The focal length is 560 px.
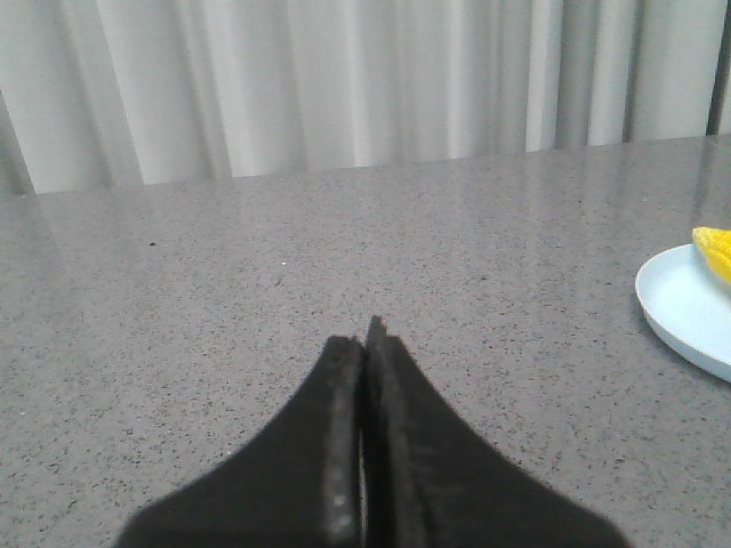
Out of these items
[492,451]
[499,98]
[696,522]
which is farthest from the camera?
[499,98]

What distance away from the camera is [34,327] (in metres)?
0.469

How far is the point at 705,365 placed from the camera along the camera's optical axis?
0.342 meters

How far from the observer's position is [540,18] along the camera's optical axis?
71.0 cm

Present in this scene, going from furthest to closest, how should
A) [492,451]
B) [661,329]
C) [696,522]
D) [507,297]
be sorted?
[507,297]
[661,329]
[696,522]
[492,451]

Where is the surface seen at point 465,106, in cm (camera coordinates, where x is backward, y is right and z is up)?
(-75.3, 13.3, 19.0)

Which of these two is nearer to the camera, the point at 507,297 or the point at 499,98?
the point at 507,297

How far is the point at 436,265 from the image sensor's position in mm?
505

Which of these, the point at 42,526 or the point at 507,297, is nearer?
the point at 42,526

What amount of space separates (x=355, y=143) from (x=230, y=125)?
6.78 inches

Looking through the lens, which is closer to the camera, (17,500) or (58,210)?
(17,500)

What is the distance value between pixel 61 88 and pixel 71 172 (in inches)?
4.56

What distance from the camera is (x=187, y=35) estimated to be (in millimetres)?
722

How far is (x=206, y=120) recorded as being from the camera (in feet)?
2.532

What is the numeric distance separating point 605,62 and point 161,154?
60.7 cm

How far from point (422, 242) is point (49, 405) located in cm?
33.5

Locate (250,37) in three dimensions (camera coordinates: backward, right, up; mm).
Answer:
(-711, -146, 267)

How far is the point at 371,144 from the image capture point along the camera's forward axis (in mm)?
779

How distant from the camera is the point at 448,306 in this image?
442 millimetres

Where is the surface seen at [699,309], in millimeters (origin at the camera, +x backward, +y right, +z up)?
(-405, 239, -44)

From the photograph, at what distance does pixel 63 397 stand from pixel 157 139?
0.462 m

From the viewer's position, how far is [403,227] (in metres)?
0.586

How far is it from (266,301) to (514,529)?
16.78 inches
